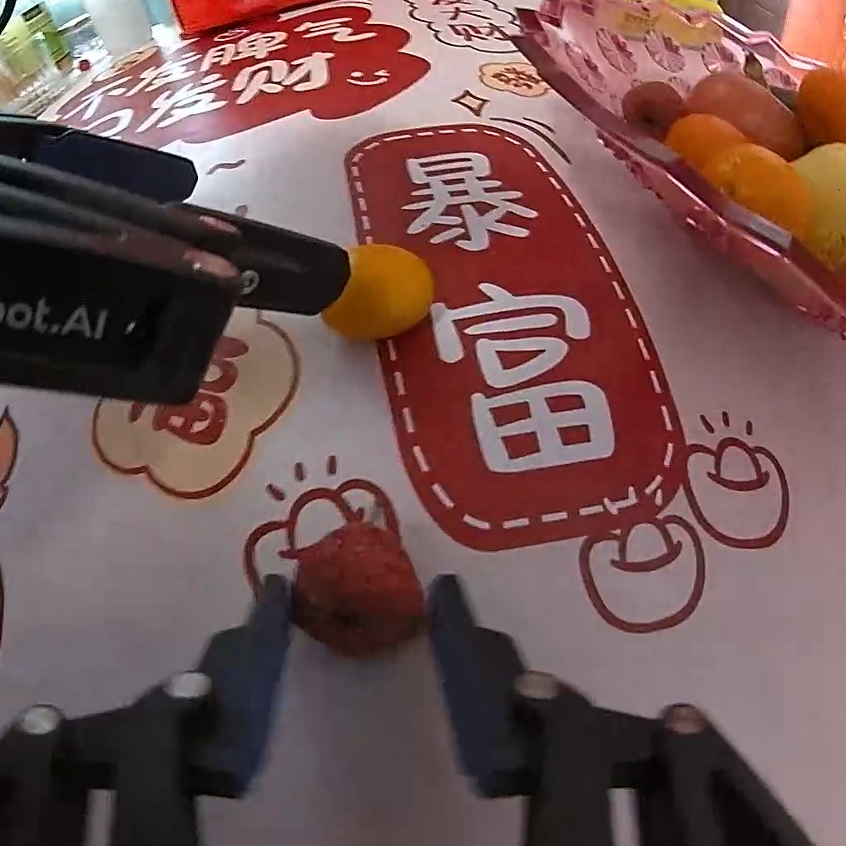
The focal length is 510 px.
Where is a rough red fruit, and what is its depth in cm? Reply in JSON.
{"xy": [650, 106], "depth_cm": 15.1}
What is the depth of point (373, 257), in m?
0.147
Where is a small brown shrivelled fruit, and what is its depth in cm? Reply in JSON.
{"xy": [355, 587], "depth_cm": 10.7}
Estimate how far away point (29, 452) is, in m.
0.171
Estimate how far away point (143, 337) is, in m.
0.062
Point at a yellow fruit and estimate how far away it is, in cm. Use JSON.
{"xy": [388, 294], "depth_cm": 14.7}
